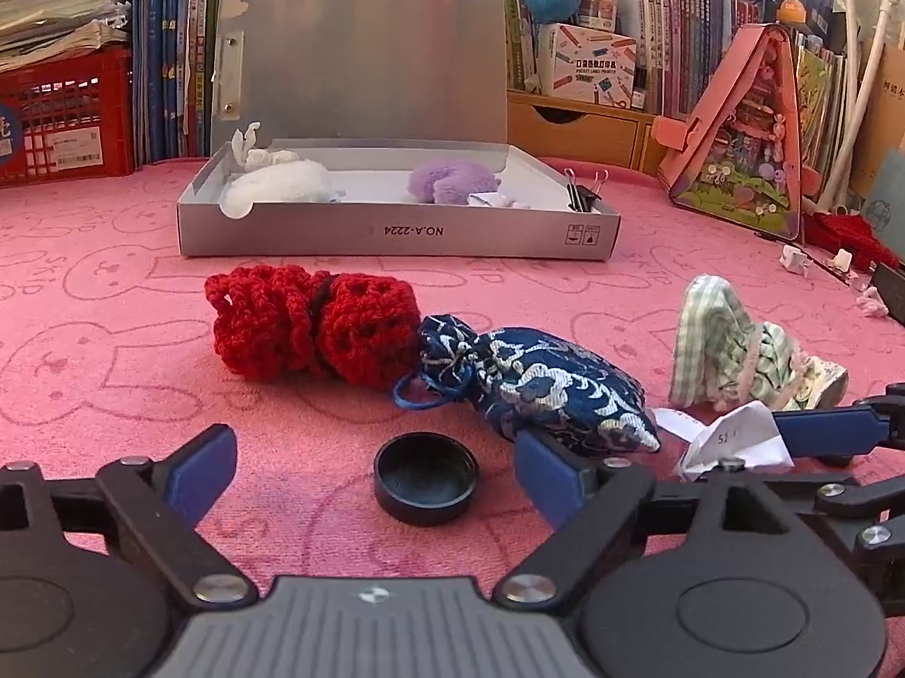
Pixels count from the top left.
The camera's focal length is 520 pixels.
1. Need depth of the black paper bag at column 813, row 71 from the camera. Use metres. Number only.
not in this picture
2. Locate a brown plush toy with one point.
not in the image
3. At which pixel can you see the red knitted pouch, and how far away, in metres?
column 311, row 327, 0.195 meters
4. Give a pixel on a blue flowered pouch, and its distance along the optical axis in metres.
column 537, row 394, 0.146 meters
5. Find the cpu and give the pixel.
no cpu in this image
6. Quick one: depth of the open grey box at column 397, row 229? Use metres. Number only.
0.319
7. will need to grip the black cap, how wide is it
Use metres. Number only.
0.033
